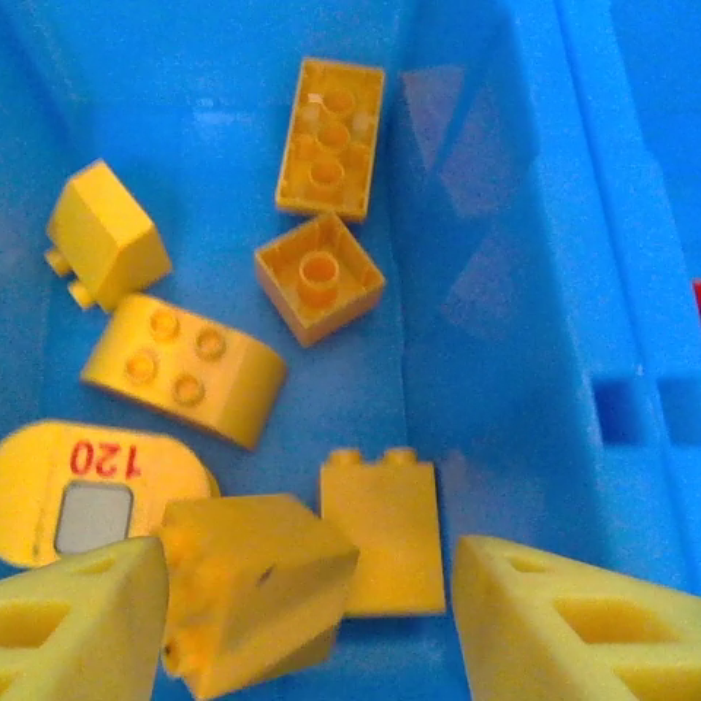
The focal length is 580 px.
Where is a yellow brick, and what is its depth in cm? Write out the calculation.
Pixel: (381, 503)
Opposite edges: (375, 463), (388, 614)
Apparent size = √((388 - 375)² + (614 - 463)²) = 152 px
Actual size ≈ 3.9 cm
Depth = focal length × actual size / apparent size = 580 × 3.9 / 152 = 14.9 cm
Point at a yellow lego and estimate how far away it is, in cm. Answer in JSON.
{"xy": [105, 240], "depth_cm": 18.2}
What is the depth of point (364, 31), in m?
0.195
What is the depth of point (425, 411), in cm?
17.3
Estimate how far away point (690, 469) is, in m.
0.082
